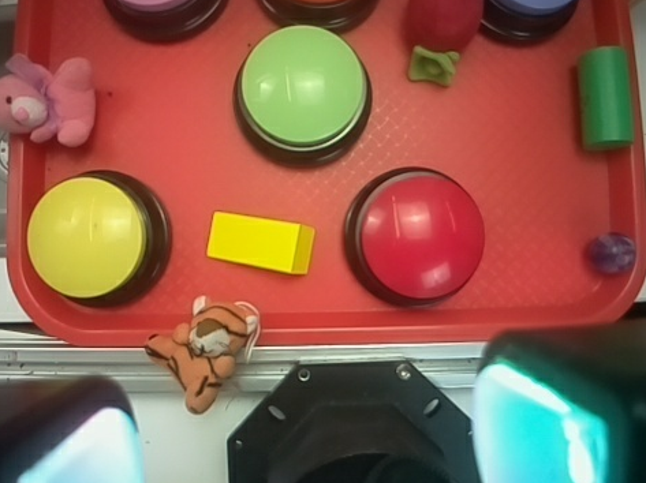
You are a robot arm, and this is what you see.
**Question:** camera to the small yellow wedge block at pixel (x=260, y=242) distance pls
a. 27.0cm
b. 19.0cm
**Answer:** a. 27.0cm

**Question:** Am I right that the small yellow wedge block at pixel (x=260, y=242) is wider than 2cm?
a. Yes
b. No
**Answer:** a. Yes

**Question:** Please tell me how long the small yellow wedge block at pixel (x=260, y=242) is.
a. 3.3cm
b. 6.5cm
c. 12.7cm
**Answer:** b. 6.5cm

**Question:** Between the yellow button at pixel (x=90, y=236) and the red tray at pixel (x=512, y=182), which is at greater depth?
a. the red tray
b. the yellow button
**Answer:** a. the red tray

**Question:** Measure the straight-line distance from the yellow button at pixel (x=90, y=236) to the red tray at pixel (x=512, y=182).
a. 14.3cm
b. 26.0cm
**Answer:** b. 26.0cm

